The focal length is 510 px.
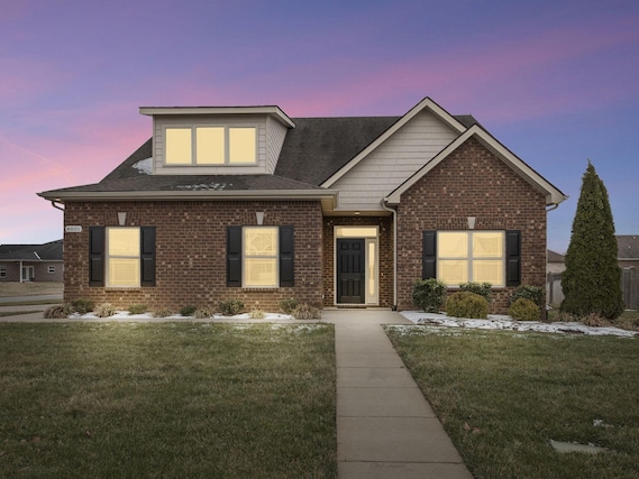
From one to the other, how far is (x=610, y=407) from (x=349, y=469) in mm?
3593

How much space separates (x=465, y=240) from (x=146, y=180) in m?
10.0

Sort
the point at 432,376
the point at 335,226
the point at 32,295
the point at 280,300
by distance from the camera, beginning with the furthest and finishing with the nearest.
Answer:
the point at 32,295 > the point at 335,226 > the point at 280,300 > the point at 432,376

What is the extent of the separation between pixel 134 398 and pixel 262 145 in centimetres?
1177

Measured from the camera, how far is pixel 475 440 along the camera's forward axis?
4.70 m

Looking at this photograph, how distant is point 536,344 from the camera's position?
986 cm

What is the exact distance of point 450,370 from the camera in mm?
7511

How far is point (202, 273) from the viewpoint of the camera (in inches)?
578

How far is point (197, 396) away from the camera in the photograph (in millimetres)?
6052

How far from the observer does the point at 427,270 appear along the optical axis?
1518 cm

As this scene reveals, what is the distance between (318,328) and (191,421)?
666 centimetres

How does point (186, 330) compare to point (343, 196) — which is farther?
point (343, 196)

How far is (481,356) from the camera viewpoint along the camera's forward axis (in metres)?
8.62

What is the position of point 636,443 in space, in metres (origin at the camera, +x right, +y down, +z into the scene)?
(2.92, 1.89, 4.74)

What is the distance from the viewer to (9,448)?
4.46 metres

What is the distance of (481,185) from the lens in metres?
15.1

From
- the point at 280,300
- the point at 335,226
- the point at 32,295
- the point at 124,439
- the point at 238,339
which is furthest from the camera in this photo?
the point at 32,295

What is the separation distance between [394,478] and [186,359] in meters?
5.09

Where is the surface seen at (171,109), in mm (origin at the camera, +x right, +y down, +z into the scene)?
(-4782, -4203, 16256)

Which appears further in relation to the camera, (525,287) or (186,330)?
(525,287)

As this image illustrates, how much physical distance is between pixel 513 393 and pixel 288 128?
15.4m

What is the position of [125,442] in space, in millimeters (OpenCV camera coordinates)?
(-1770, 1852, 4585)
